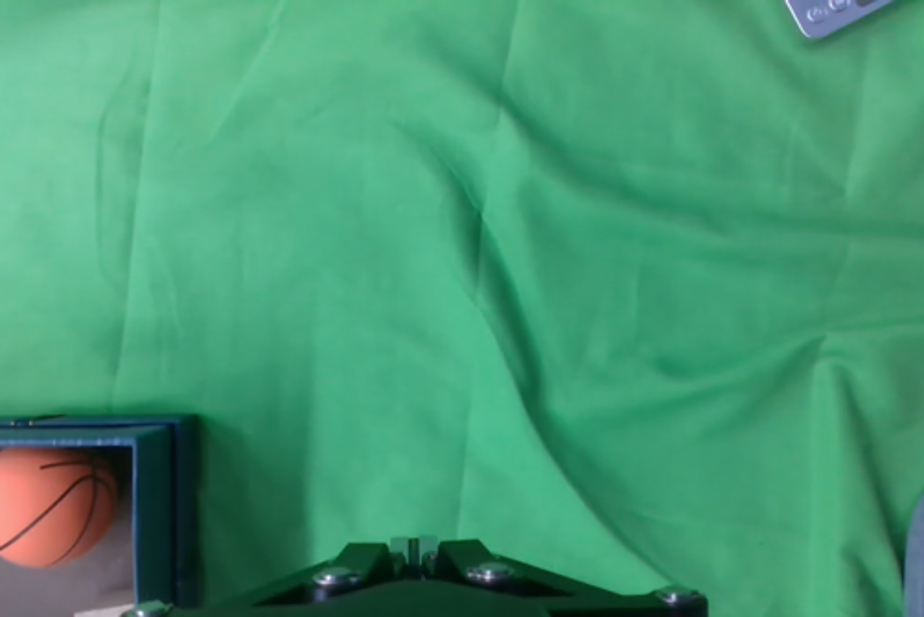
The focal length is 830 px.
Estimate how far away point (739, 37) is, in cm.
42.6
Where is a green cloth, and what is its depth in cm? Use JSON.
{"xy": [547, 260], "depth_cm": 42.5}
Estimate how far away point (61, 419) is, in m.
0.41
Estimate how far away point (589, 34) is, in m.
0.43
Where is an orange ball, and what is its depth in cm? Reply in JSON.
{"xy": [45, 494], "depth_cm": 35.6}
